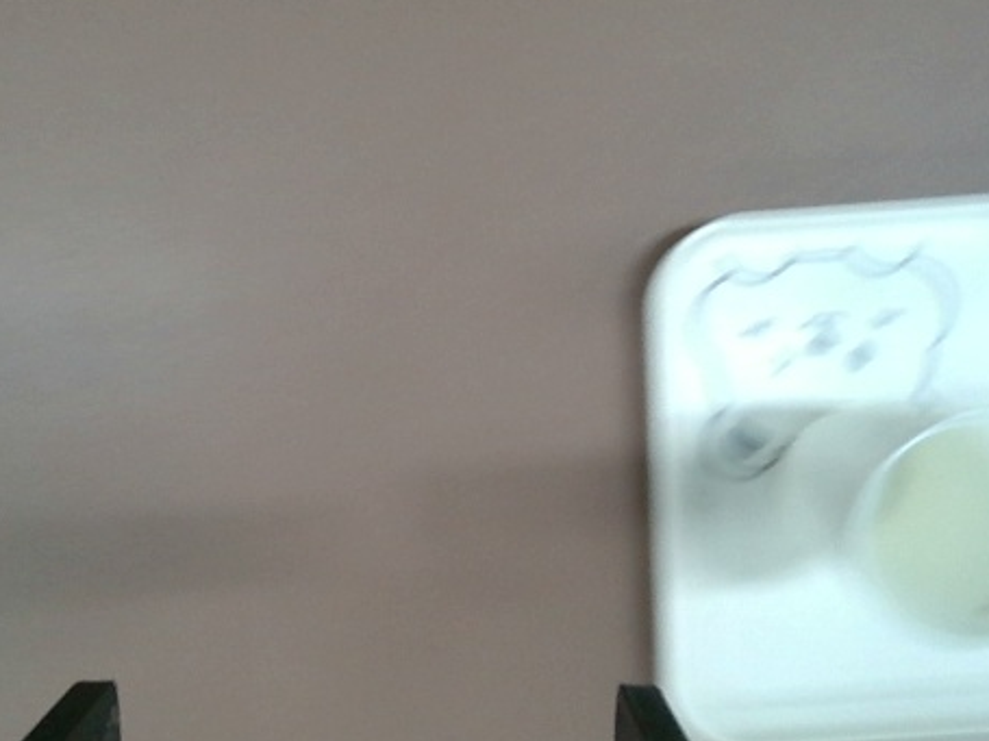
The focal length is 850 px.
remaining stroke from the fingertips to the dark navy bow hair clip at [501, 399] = No dark navy bow hair clip in this image
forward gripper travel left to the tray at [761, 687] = 0.18 m
